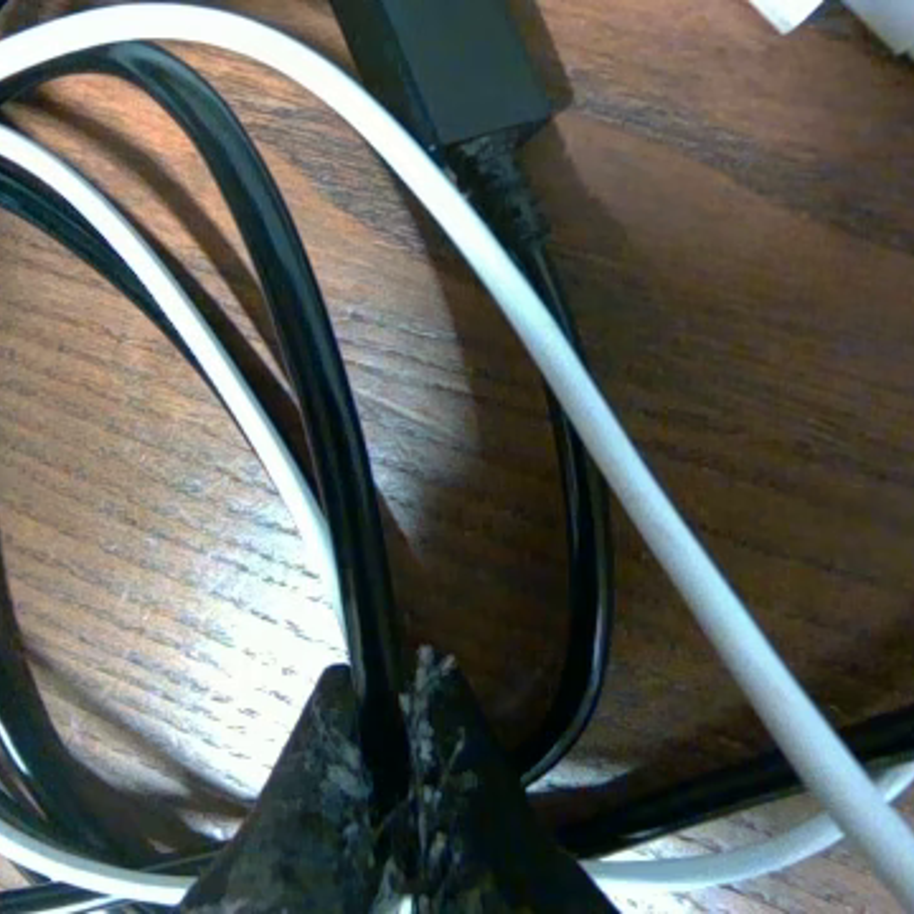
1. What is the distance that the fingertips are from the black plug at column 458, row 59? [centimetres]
About 7.5 centimetres
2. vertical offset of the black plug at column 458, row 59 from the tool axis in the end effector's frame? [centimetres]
Up by 7.3 centimetres
